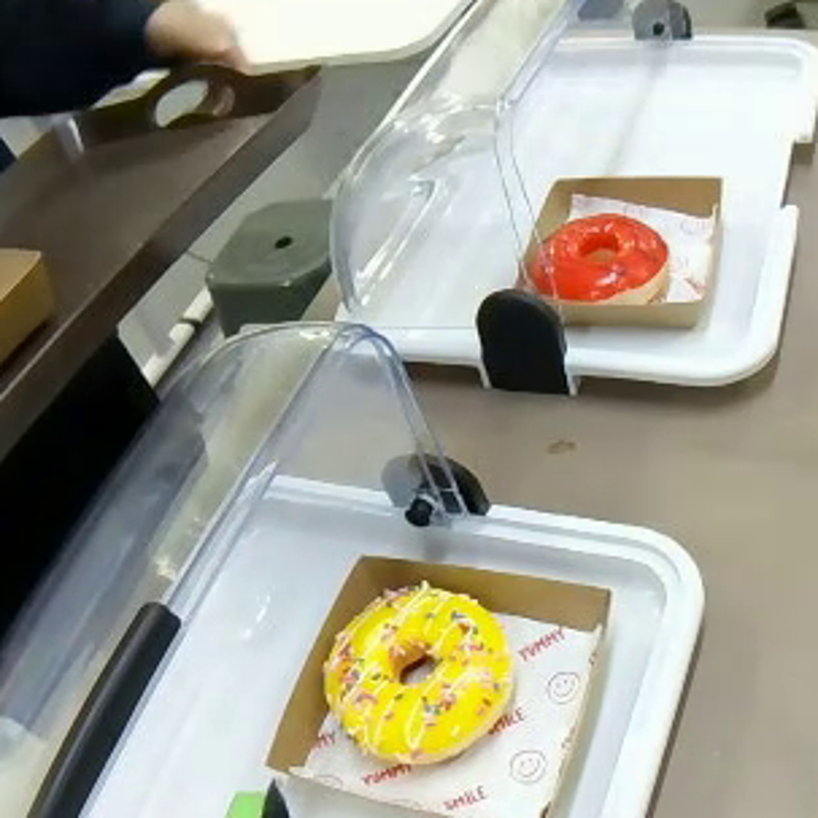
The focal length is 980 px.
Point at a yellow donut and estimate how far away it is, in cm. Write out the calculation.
Position in the image: (425, 719)
Endpoints: (355, 741), (484, 611)
Apparent size = sqrt((484 - 355)^2 + (741 - 611)^2) = 183 px
Physical size ≈ 9.0 cm
Depth = focal length * physical size / apparent size = 980 * 9.0 / 183 = 48.2 cm
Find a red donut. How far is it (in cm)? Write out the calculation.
Position in the image: (600, 260)
Endpoints: (536, 255), (668, 260)
Apparent size = sqrt((668 - 536)^2 + (260 - 255)^2) = 132 px
Physical size ≈ 8.9 cm
Depth = focal length * physical size / apparent size = 980 * 8.9 / 132 = 66.1 cm
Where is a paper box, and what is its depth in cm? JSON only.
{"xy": [503, 781], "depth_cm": 45.1}
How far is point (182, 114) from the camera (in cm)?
62.2
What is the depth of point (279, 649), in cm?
52.4
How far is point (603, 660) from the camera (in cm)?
47.6
